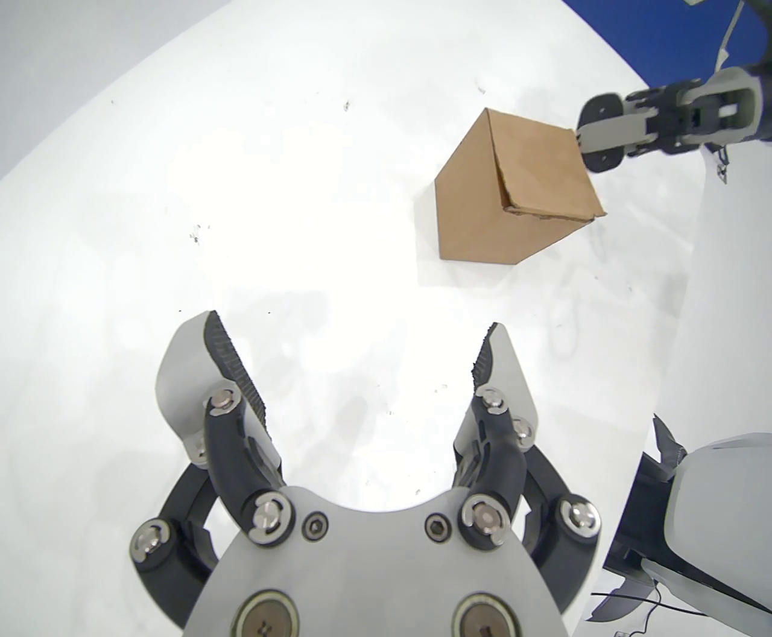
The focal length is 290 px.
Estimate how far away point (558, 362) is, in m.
0.275
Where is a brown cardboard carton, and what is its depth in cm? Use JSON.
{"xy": [513, 189], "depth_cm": 18.0}
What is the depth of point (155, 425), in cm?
17.9
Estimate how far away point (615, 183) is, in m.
0.343
